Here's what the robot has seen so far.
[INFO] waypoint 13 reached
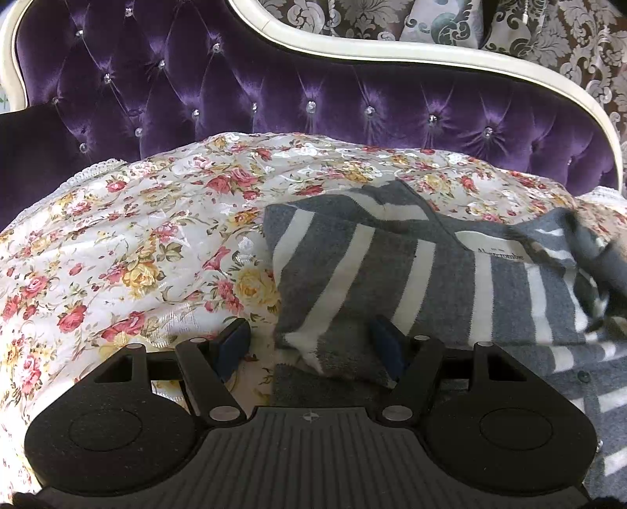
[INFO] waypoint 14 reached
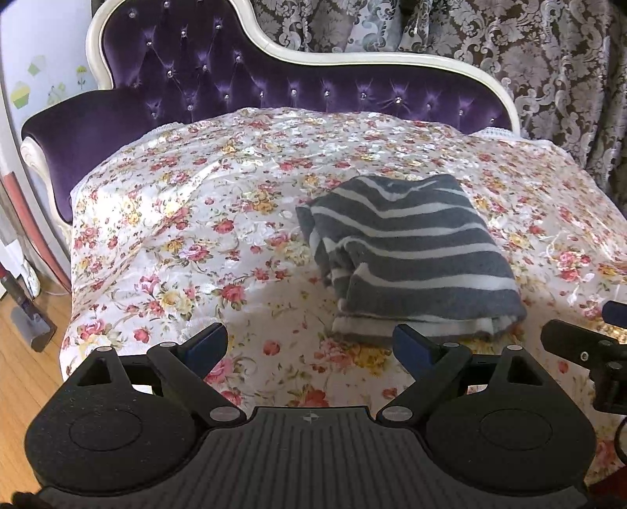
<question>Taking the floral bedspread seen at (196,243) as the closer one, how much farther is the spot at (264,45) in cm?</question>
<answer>About 34.7 centimetres further away.</answer>
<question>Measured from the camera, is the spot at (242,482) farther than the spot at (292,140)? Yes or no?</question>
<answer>No</answer>
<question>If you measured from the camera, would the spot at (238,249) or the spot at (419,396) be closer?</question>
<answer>That's the spot at (419,396).</answer>
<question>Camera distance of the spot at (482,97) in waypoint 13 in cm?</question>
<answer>It's roughly 32.6 centimetres from the lens.</answer>
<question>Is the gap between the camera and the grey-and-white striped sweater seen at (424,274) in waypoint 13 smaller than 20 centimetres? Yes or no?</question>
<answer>Yes</answer>
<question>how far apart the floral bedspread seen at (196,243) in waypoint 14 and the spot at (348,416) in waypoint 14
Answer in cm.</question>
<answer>Estimated: 26.6 centimetres.</answer>
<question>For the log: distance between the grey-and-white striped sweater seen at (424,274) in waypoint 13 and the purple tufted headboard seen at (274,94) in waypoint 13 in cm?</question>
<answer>Around 36.4 centimetres, point to point.</answer>
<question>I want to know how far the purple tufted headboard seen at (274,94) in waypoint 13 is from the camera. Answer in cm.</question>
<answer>Depth: 38.8 centimetres.</answer>
